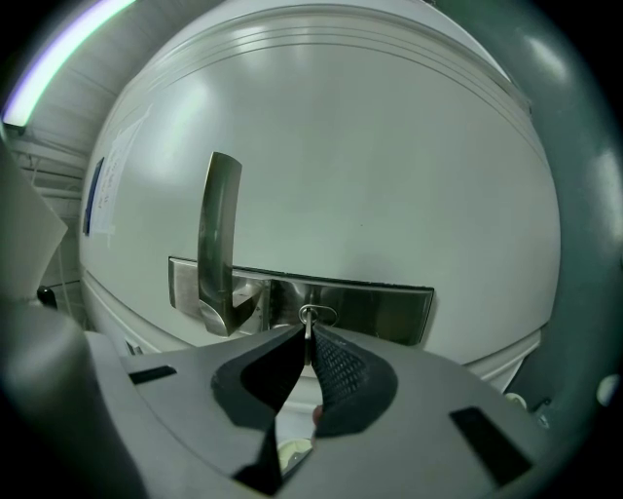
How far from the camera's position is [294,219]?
0.144 metres

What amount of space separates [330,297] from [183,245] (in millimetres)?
189

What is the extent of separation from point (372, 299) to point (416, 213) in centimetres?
10.2

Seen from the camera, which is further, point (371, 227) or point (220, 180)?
point (371, 227)

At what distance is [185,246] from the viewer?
0.501ft

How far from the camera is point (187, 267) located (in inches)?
5.67

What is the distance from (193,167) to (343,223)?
0.211 m

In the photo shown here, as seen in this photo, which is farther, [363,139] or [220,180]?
[363,139]

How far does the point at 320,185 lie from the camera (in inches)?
5.58

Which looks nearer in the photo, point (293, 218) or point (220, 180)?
point (220, 180)

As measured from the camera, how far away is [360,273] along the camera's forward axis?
0.142 meters

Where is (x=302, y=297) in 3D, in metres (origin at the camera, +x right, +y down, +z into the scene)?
(-0.009, 0.043, 0.136)

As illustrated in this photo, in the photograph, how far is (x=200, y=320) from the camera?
0.155m

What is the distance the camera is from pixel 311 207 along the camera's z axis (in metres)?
0.143

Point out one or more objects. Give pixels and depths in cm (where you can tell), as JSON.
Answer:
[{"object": "lock", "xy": [323, 315], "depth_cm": 13.6}, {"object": "key", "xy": [309, 328]}]

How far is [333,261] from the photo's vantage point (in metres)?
0.143

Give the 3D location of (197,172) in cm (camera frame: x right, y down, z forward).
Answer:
(-15.1, -10.5, 15.1)

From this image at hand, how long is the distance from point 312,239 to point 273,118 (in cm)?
16.3
